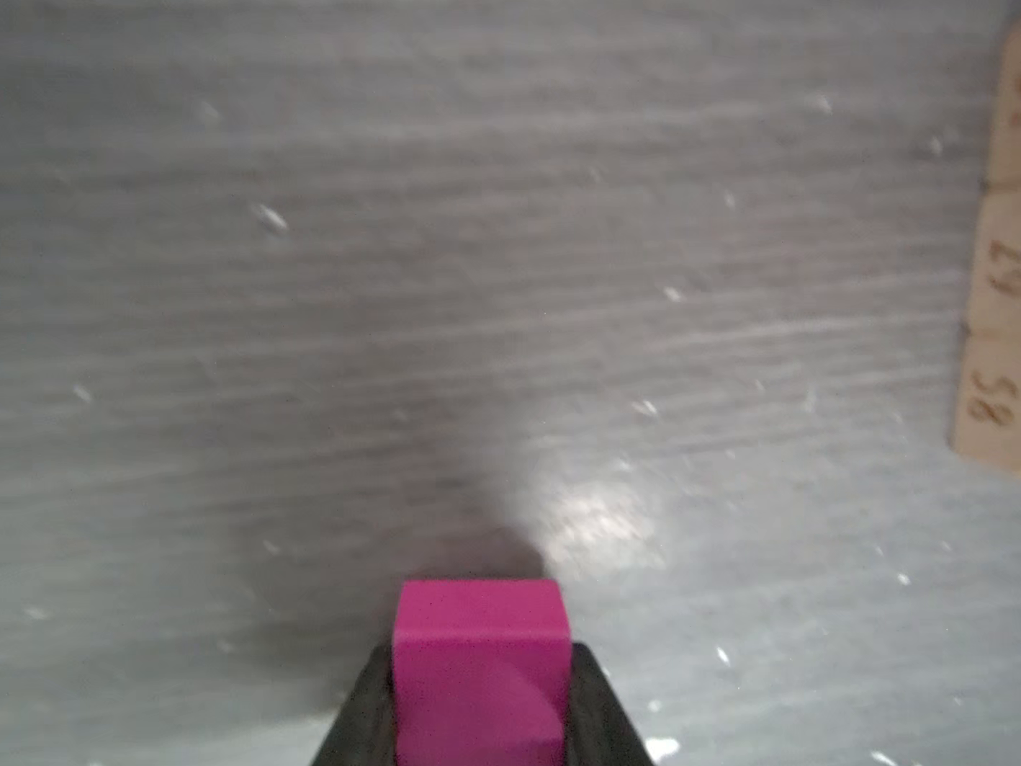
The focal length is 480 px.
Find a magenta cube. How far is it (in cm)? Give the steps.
Position in the image: (480, 639)
Endpoints: (393, 680), (569, 678)
Size in pixels = sqrt((569 - 393)**2 + (680 - 678)**2) = 176 px
Physical size ~ 2.9 cm
Distance from the camera = focal length * physical size / size in pixels = 480 * 2.9 / 176 = 7.9 cm
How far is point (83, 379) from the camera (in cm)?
7.5
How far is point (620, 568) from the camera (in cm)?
9.7
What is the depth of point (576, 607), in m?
0.098
